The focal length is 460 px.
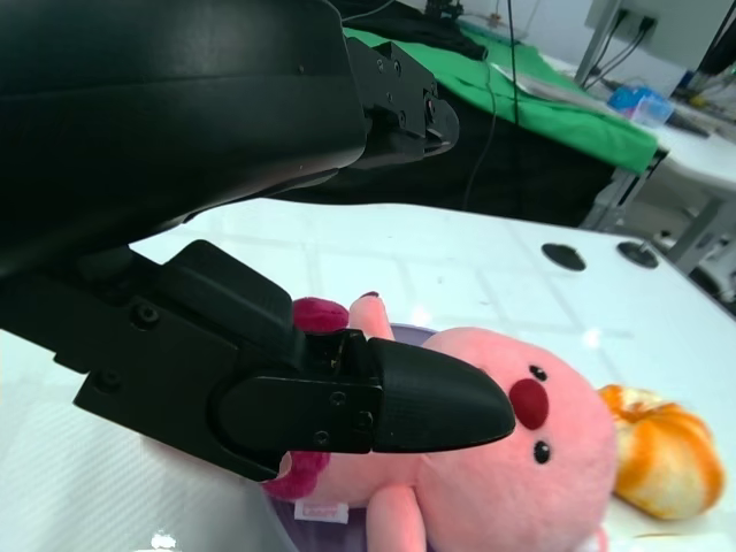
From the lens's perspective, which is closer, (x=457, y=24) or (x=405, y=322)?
(x=405, y=322)

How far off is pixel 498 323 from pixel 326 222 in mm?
211

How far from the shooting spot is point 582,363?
0.417 m

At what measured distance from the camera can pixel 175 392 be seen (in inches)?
3.40

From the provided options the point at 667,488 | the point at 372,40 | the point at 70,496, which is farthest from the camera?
the point at 372,40

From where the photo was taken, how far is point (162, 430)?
87mm

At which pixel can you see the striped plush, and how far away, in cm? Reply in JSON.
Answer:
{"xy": [661, 460], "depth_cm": 29.6}

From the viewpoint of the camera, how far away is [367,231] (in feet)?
1.661

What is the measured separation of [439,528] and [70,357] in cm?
16.6

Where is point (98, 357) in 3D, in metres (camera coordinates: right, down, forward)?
(-0.050, 0.015, 0.081)

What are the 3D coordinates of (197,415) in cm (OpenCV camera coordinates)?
(-3.4, 2.7, 8.8)

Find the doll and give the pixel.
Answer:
(506, 460)

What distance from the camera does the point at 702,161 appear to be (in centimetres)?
100.3

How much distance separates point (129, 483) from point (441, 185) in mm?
734

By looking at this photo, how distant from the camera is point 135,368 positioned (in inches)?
3.29

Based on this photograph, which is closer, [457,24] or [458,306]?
[458,306]

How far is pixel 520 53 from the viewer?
49.90 inches

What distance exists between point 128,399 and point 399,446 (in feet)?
0.187

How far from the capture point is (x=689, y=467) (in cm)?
29.5
